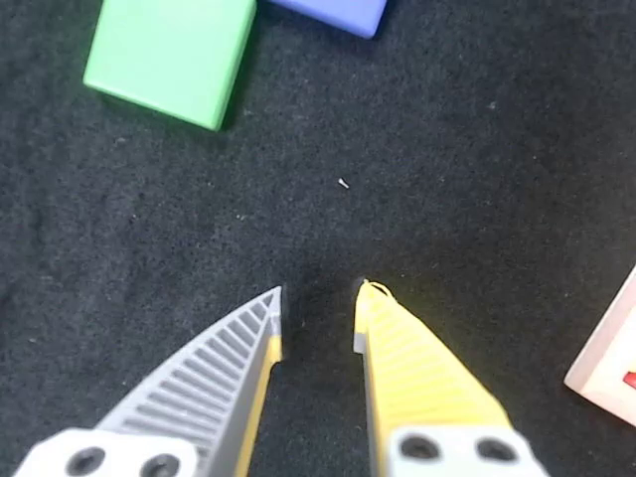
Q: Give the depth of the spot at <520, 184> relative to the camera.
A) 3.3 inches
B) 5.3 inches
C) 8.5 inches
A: B
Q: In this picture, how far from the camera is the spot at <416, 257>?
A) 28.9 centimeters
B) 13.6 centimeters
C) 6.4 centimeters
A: B
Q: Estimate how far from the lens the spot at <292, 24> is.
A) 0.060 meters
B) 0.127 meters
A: B
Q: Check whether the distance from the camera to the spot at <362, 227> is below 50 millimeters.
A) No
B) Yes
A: A
